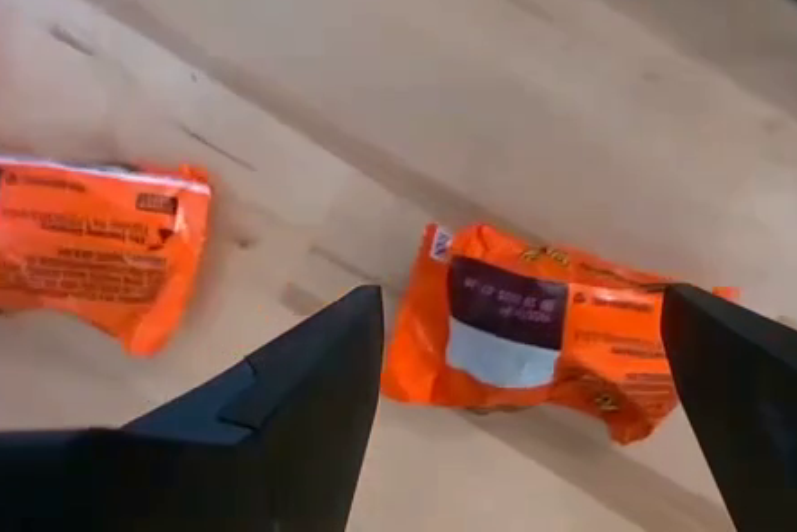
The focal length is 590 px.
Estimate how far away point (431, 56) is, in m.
0.15
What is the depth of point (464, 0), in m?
0.15
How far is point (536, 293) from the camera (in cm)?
13.0
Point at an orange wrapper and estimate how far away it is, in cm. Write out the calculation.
Position in the image: (529, 318)
Opposite edges: (526, 406), (556, 247)
Span in pixels = √((556 − 526)² + (406 − 247)²) = 162 px
Actual span ≈ 3.9 cm
Depth = focal length × actual span / span in pixels = 590 × 3.9 / 162 = 14.2 cm
